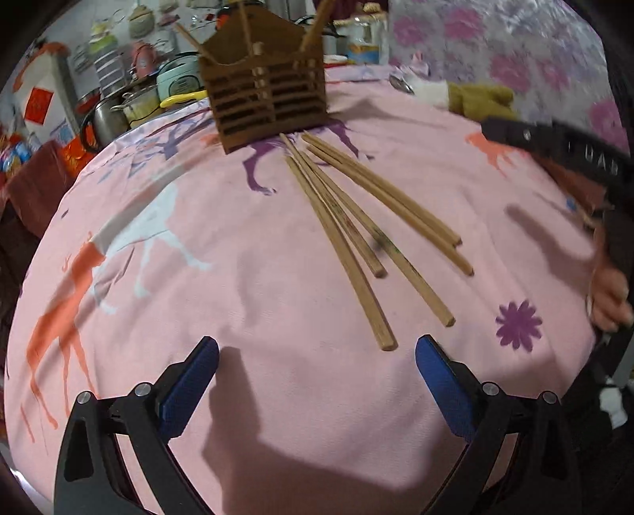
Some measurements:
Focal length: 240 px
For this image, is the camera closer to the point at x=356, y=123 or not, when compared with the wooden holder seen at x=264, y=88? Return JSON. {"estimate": false}
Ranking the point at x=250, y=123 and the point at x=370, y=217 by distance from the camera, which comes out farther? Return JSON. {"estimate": "point at x=250, y=123"}
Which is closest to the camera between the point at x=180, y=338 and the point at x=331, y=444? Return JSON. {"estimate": "point at x=331, y=444"}
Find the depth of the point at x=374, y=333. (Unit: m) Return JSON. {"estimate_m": 0.123}
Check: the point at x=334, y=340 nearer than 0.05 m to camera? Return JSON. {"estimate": false}
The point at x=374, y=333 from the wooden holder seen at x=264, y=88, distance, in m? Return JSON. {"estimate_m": 0.279}
